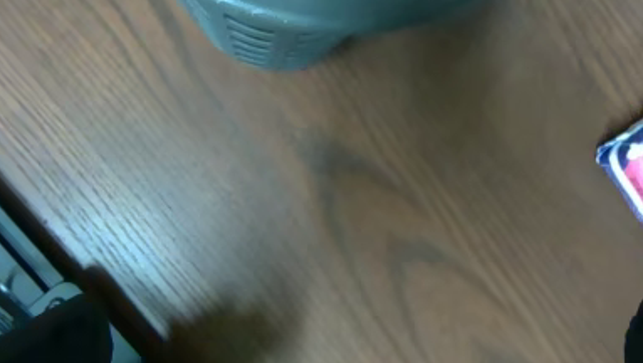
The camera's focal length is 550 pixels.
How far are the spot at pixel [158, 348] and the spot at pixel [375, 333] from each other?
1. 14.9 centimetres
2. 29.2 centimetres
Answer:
1
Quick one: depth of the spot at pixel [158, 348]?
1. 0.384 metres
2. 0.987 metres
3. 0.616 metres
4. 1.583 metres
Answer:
1
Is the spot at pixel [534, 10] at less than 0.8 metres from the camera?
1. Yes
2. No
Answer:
1
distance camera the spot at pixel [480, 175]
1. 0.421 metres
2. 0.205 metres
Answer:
1
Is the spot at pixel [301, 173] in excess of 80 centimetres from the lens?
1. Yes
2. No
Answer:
2
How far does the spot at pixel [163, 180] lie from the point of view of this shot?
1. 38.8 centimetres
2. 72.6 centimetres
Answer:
1
